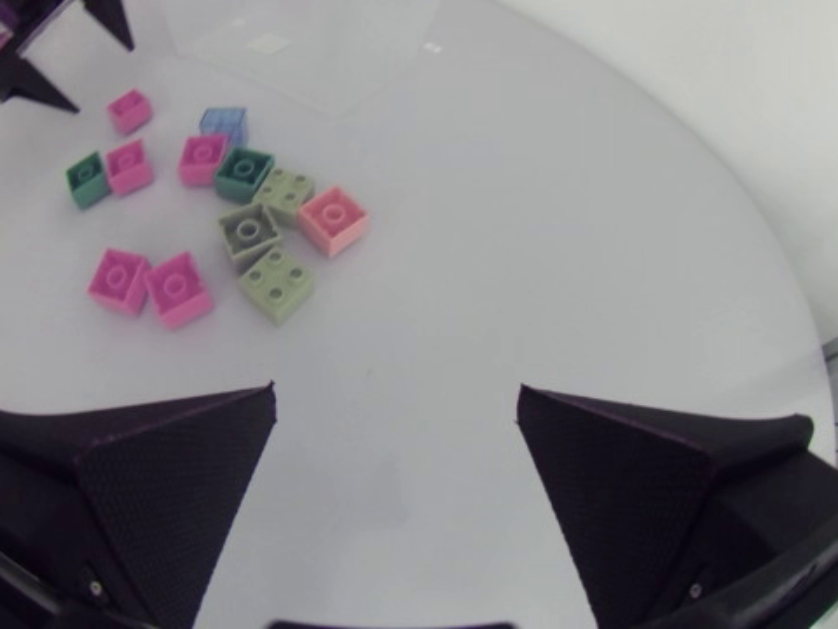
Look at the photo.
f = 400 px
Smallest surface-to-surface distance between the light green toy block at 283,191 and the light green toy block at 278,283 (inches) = 1.0
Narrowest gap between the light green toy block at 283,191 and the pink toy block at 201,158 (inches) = 1.4
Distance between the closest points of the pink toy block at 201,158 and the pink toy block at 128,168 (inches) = 0.9
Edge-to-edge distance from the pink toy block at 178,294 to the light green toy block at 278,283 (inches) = 0.7
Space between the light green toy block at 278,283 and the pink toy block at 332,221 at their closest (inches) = 0.7
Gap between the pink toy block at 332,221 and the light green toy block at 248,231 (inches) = 0.6
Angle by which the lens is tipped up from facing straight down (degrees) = 27
